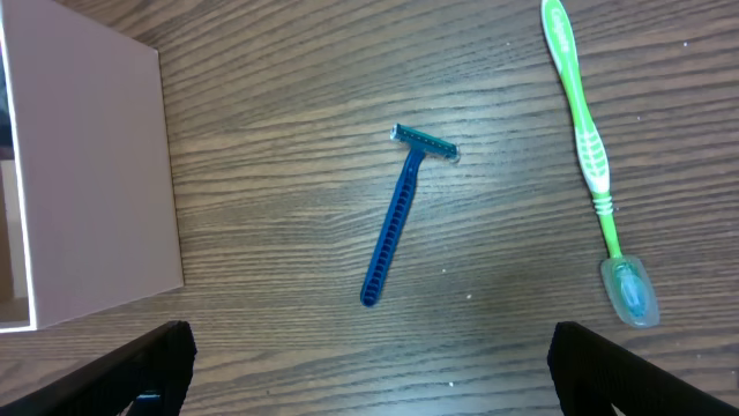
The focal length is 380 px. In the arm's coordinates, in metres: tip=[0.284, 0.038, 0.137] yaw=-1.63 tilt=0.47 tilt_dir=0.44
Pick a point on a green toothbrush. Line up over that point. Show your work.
Green toothbrush: pixel (589, 149)
Where the gripper would land: (423, 258)
Error right in the picture ≈ 0.091 m
Error up in the picture ≈ 0.065 m
Picture right, in the arm's axes = (cos(yaw), sin(yaw)) = (cos(-1.63), sin(-1.63)) = (-0.059, -0.998)
Picture up, in the arm's axes = (-sin(yaw), cos(yaw)) = (0.998, -0.059)
Move = error right * picture right + error up * picture up = 0.091 * (-0.059, -0.998) + 0.065 * (0.998, -0.059) = (0.060, -0.095) m
Goal = tip + move = (0.284, 0.038) + (0.060, -0.095) = (0.344, -0.057) m
Length of the move = sqrt(0.060^2 + (-0.095)^2) = 0.112 m
Lined up to begin with (within 0.02 m)? 0.112 >= 0.02, so no
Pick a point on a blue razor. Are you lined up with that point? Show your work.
Blue razor: pixel (400, 220)
Where the gripper would land: (423, 258)
Error right in the picture ≈ -0.014 m
Error up in the picture ≈ 0.024 m
Picture right, in the arm's axes = (cos(yaw), sin(yaw)) = (cos(-1.63), sin(-1.63)) = (-0.059, -0.998)
Picture up, in the arm's axes = (-sin(yaw), cos(yaw)) = (0.998, -0.059)
Move = error right * picture right + error up * picture up = -0.014 * (-0.059, -0.998) + 0.024 * (0.998, -0.059) = (0.025, 0.013) m
Goal = tip + move = (0.284, 0.038) + (0.025, 0.013) = (0.309, 0.051) m
Length of the move = sqrt(0.025^2 + 0.013^2) = 0.028 m
Lined up (within 0.02 m)? 0.028 >= 0.02, so no
